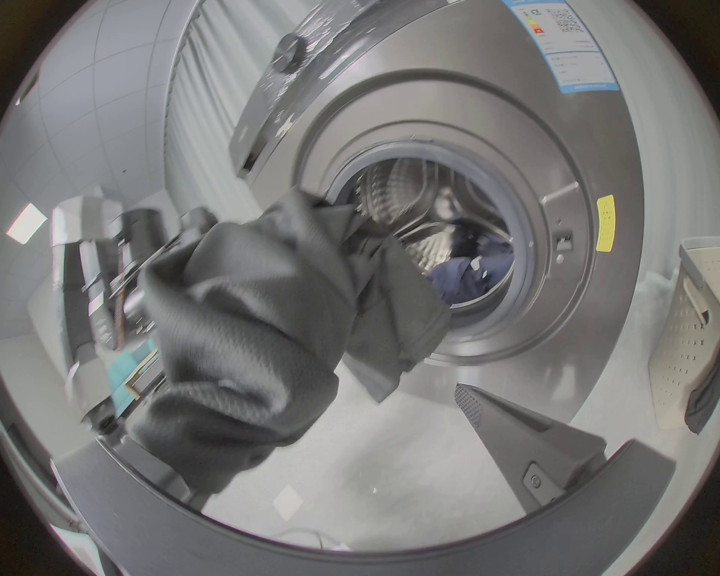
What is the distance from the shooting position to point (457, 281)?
13.30 inches

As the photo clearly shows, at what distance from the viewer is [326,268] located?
0.408 feet

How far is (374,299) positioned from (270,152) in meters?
0.302

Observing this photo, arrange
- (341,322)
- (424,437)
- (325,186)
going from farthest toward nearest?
(424,437), (325,186), (341,322)

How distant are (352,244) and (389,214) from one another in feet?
1.510

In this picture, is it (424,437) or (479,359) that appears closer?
(479,359)

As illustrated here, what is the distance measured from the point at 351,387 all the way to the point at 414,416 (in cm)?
27.7

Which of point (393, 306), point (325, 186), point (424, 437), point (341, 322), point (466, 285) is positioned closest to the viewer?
point (341, 322)

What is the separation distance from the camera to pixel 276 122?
221 millimetres

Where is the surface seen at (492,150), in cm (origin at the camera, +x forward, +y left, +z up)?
(13.8, -12.4, 13.0)

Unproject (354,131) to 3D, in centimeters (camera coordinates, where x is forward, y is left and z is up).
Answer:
(19.7, 0.7, 19.0)

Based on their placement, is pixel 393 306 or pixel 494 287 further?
pixel 494 287

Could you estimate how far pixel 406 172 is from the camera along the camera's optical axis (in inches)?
18.26

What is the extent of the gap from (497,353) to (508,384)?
96 millimetres

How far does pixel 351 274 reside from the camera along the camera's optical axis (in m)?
0.135

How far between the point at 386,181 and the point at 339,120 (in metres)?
0.356

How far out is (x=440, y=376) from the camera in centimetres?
39.3

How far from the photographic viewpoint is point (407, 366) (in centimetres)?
20.6

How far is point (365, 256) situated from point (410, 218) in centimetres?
42.2

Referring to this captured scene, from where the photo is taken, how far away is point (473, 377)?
33.0cm

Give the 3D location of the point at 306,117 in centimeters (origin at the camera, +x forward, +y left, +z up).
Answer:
(19.9, 7.1, 22.3)

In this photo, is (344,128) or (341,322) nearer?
(341,322)

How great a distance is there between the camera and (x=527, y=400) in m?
0.278
